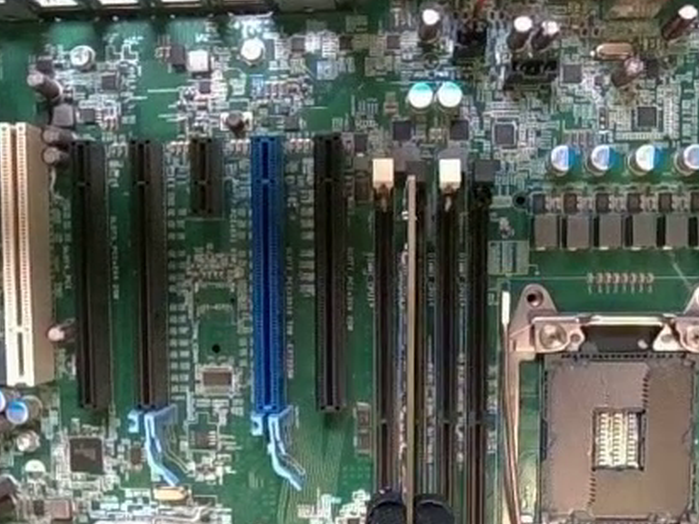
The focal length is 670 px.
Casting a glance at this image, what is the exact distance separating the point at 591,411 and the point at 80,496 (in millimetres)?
179

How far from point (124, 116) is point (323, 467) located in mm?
138

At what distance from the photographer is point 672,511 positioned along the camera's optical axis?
8.46 inches

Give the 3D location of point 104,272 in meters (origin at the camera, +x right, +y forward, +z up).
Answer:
(-0.083, 0.227, -0.004)

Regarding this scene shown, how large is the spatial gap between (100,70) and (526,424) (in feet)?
0.616

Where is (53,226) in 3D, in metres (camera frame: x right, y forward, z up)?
(-0.102, 0.230, 0.012)

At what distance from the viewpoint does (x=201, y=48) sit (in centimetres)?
23.2

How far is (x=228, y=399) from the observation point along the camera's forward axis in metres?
0.227

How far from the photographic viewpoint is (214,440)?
22.7cm

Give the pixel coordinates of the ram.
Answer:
(411, 319)

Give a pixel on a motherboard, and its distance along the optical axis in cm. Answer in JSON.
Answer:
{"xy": [218, 336], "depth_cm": 22.8}

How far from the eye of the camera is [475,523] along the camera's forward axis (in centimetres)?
21.8

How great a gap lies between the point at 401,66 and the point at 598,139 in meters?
0.069

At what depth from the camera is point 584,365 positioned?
218mm

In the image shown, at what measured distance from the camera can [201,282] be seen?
0.752 feet

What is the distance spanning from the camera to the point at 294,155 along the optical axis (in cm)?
22.9
